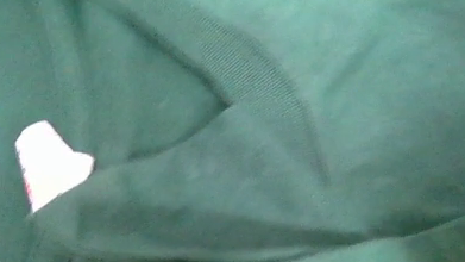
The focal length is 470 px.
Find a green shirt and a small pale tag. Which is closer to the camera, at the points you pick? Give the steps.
Green shirt: at (314, 101), depth ≈ 18.1 cm
Small pale tag: at (52, 167), depth ≈ 14.0 cm
Comparison: 14.0 < 18.1
Closer: small pale tag
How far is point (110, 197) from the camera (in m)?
0.144
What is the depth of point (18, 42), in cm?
15.1
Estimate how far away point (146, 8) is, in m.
0.170
